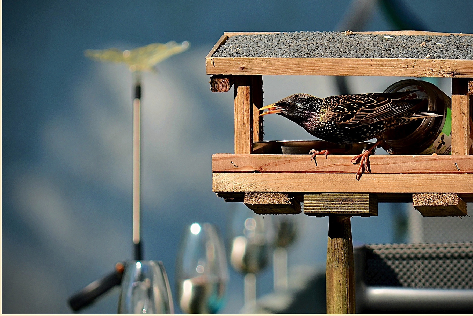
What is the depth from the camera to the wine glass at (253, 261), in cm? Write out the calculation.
Edges: (251, 210), (246, 307)
Physical size parallel to the image plane ≈ 15.3 cm
Size in pixels = √((251 - 246)² + (307 - 210)²) = 97 px
Focal length ≈ 6940 px
Distance from the camera = focal length × physical size / size in pixels = 6940 × 15.3 / 97 = 1094.7 cm
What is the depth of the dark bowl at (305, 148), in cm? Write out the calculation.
Edges: (252, 147), (369, 147)
Physical size parallel to the image plane ≈ 13.7 cm
Size in pixels = 369 - 252 = 117 px
Distance from the camera = focal length × physical size / size in pixels = 6940 × 13.7 / 117 = 812.6 cm
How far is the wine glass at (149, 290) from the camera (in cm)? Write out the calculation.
Edges: (118, 304), (173, 304)
Physical size parallel to the image plane ≈ 6.5 cm
Size in pixels = 173 - 118 = 55 px
Distance from the camera = focal length × physical size / size in pixels = 6940 × 6.5 / 55 = 820.2 cm
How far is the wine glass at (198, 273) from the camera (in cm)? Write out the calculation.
Edges: (203, 222), (203, 313)
Physical size parallel to the image plane ≈ 11.3 cm
Size in pixels = 313 - 222 = 91 px
Distance from the camera = focal length × physical size / size in pixels = 6940 × 11.3 / 91 = 861.8 cm
